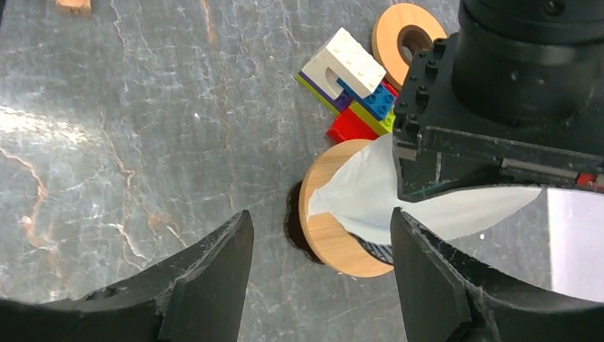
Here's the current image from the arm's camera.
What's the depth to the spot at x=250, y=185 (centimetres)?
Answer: 39.7 centimetres.
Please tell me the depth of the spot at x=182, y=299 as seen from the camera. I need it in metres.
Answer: 0.077 metres.
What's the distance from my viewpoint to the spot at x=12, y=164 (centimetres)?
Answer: 31.9 centimetres.
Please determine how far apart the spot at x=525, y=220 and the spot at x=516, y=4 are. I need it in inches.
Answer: 20.8 inches.
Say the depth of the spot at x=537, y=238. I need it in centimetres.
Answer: 56.6 centimetres.
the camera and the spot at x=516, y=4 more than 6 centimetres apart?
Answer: Yep.
